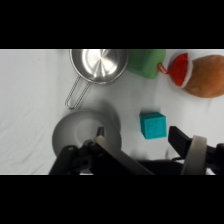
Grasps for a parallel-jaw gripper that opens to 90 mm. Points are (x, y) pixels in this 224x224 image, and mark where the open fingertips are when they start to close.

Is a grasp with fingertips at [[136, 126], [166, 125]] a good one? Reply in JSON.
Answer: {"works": true}

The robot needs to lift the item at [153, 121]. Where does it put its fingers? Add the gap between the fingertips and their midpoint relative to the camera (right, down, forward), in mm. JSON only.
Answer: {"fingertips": [[141, 112], [142, 138]], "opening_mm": 80, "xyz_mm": [85, 35, 344]}

